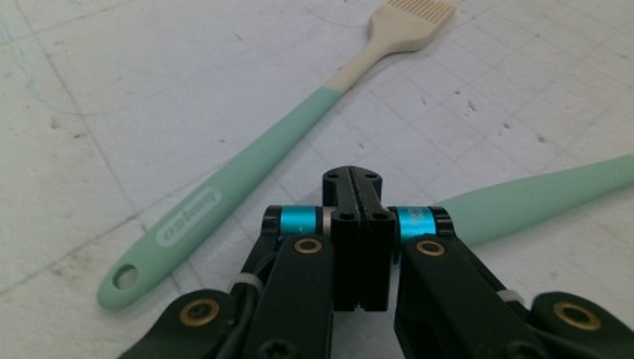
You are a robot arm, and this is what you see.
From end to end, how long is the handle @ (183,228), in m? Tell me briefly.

About 0.112 meters.

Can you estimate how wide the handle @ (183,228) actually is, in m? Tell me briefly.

0.013 meters

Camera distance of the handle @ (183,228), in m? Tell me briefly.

Its depth is about 0.103 meters.

